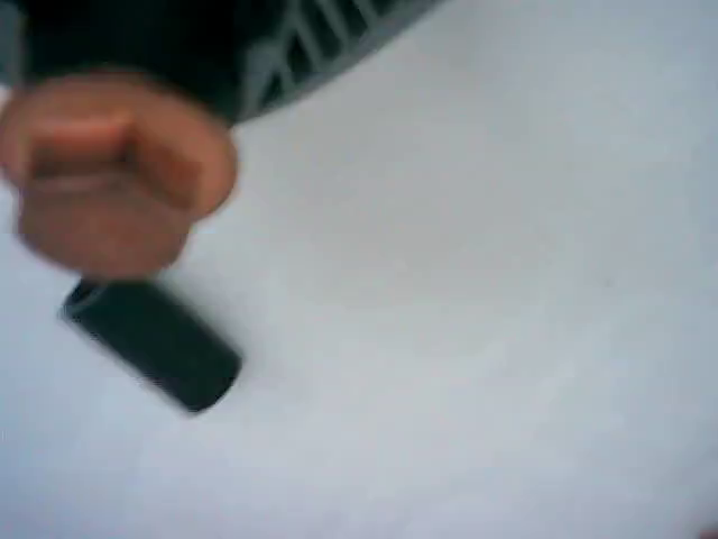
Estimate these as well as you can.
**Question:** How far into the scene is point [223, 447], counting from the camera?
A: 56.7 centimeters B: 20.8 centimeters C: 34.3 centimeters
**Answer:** B

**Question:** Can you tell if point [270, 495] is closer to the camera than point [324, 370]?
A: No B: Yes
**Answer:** B

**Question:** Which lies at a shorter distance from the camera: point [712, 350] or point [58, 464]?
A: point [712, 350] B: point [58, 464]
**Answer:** B

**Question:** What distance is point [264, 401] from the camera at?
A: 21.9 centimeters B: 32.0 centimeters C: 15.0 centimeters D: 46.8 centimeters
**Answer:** A

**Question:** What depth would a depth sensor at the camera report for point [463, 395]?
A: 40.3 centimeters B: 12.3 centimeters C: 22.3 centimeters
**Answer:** C

